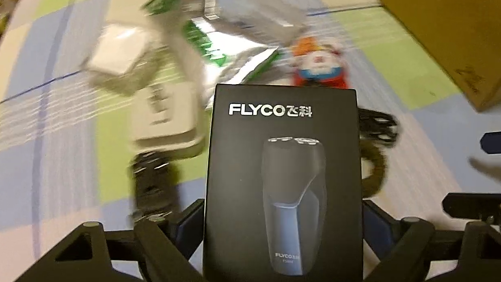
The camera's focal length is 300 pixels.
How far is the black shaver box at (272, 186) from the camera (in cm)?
14.4
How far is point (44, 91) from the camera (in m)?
0.266
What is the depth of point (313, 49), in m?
0.267
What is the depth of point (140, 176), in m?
0.202
